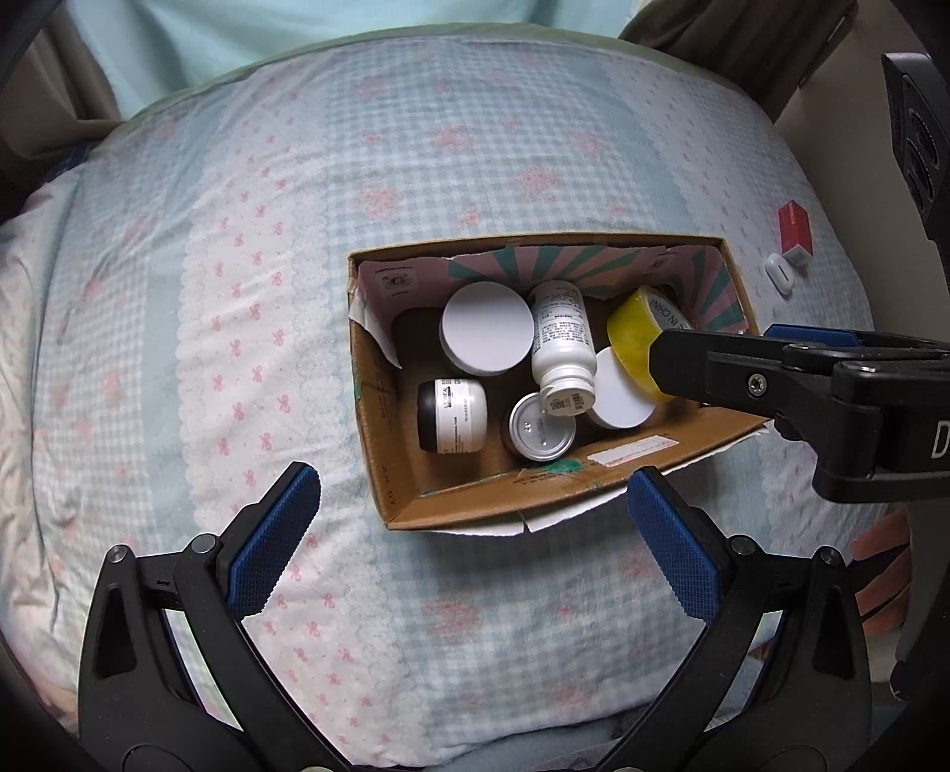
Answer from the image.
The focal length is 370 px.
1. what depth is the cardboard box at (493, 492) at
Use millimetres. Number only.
231
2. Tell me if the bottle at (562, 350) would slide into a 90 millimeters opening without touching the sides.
Yes.
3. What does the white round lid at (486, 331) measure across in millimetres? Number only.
70
